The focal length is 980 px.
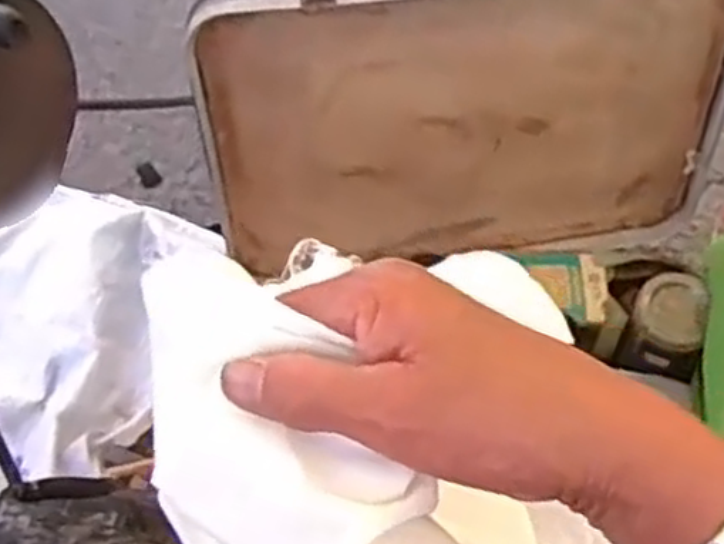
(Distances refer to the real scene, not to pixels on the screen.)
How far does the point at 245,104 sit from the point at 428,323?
0.664 m

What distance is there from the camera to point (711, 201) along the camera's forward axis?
122.7cm

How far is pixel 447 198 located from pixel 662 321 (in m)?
0.255

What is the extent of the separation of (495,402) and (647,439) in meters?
0.045

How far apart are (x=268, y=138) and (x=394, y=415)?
2.305ft

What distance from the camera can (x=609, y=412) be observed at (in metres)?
0.270

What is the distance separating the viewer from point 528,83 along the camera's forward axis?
94.4cm

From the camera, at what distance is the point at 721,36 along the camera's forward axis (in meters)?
0.919

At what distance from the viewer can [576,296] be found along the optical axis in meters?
1.029

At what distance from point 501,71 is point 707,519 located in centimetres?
70.0

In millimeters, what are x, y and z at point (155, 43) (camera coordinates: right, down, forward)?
(-307, -336, 1540)

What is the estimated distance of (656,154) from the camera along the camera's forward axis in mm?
1034

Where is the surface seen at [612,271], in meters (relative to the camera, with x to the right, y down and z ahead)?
(0.268, 0.000, 1.048)

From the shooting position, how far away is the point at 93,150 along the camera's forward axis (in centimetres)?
134.9

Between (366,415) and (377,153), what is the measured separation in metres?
0.720

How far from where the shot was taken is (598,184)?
3.452 ft

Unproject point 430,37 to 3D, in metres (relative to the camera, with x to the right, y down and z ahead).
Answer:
(0.060, -0.200, 0.882)

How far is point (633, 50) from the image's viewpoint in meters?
0.933
